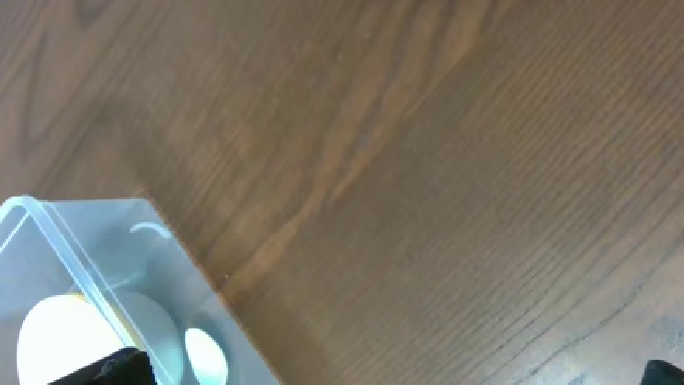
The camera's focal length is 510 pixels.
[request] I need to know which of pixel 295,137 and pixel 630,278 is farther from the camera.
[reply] Pixel 295,137.
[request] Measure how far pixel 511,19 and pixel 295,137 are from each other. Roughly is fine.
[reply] 16 cm.
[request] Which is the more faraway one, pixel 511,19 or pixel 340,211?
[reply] Pixel 340,211.
